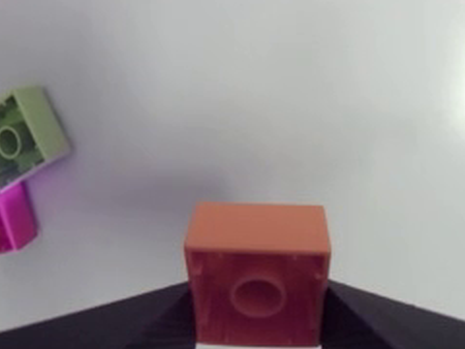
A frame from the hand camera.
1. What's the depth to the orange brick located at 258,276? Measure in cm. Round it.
9
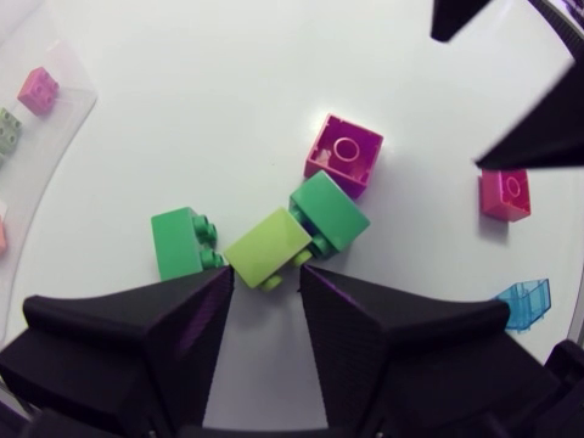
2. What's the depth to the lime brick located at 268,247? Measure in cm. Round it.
11
